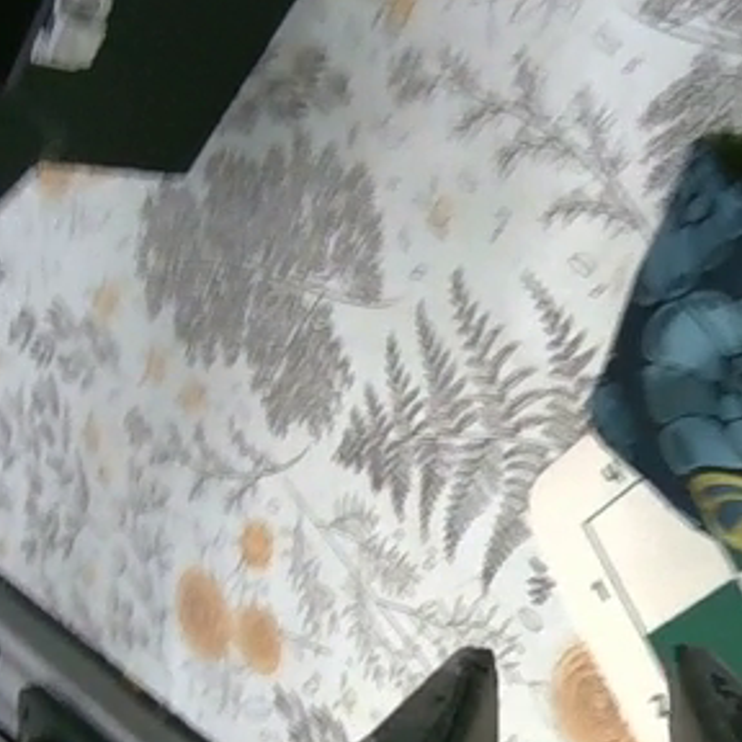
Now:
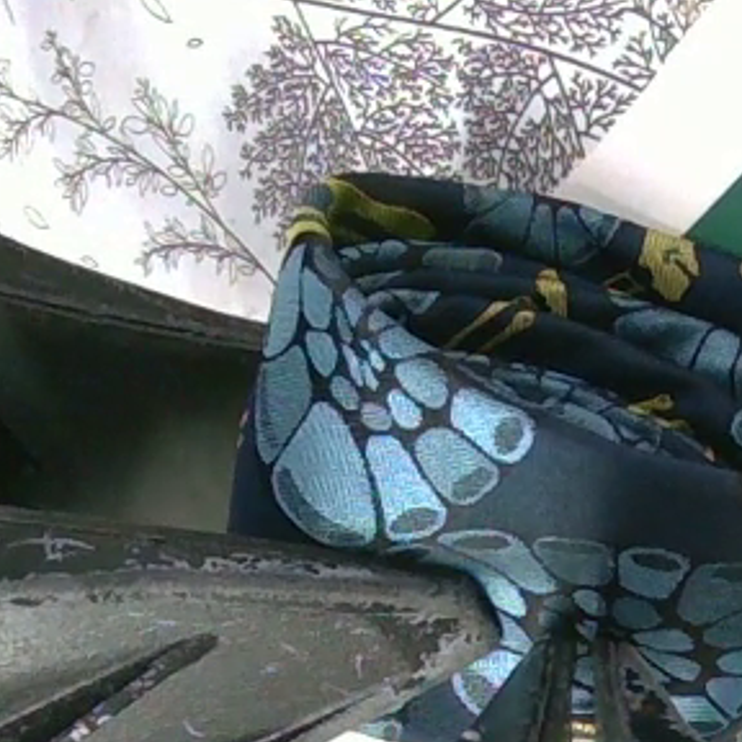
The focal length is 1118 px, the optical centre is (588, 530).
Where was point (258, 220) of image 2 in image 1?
[646, 194]
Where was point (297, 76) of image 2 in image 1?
[701, 96]
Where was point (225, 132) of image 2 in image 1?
[635, 131]
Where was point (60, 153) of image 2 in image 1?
[500, 139]
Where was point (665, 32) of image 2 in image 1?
out of view
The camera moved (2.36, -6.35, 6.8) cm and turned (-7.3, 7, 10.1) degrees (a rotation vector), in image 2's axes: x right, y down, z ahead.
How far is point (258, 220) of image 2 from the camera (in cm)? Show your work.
Match in image 1: (646, 194)
Lens distortion: small
Corrected for the turn = (646, 194) rotated by (7.3, -7, -10.1) degrees = (433, 37)
Parallax in y = 37 − 220 = -183 px
Pixels from centre = 37 − 530 = -493 px
Depth = (focal length × move down − pixels from centre × move ahead) ÷ parallax = (1118 × (-6.35) − (-493) × 6.8) ÷ (-183) = (-7099.3 − (-3352.4)) ÷ (-183) = -3746.9 ÷ (-183) = 20.5 cm
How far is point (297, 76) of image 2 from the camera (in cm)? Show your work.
Match in image 1: (701, 96)
Lens distortion: small
Corrected for the turn = (701, 96) rotated by (7.3, -7, -10.1) degrees = (472, -78)
Parallax in x = 472 − 297 = 175 px
Pixels from centre = 472 − 588 = -116 px
Depth = (focal length × move right − pixels from centre × move ahead) ÷ parallax = (1118 × 2.36 − (-116) × 6.8) ÷ 175 = (2638.48 − (-788.8)) ÷ 175 = 3427.28 ÷ 175 = 19.6 cm
